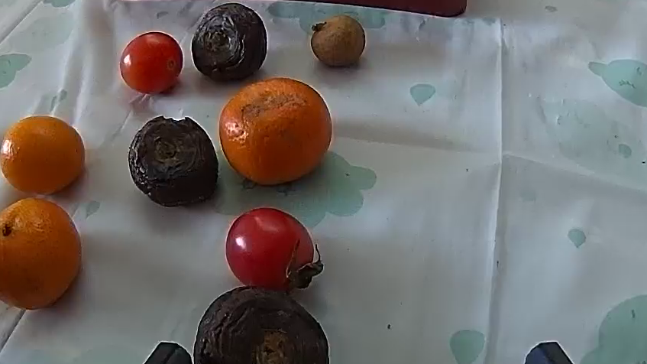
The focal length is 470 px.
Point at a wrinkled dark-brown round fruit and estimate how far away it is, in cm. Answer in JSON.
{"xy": [262, 351], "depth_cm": 12.0}
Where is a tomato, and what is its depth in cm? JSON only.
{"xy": [270, 251], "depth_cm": 14.1}
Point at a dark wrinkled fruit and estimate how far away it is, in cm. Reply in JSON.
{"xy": [228, 37], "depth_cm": 20.1}
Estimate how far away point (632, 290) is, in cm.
15.7
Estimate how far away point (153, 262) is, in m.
0.163
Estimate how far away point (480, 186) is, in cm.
18.2
